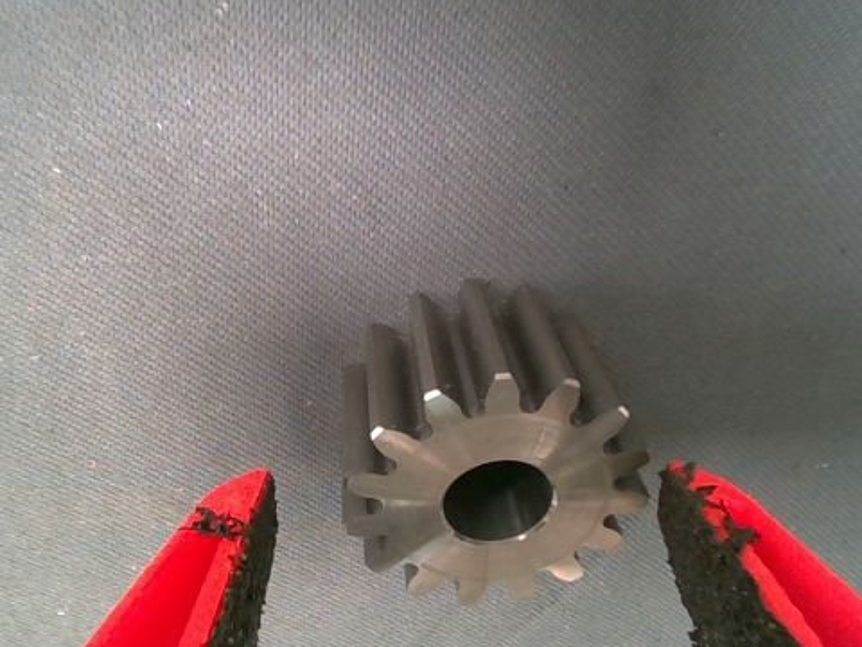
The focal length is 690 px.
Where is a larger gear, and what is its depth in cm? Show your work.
Location: (487, 505)
Endpoints: (345, 441), (622, 441)
Apparent size = 622 - 345 = 277 px
True size ≈ 3.6 cm
Distance from the camera = focal length * true size / apparent size = 690 * 3.6 / 277 = 9.0 cm
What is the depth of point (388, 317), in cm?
10.6
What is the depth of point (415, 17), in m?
0.084
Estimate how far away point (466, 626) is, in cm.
14.6
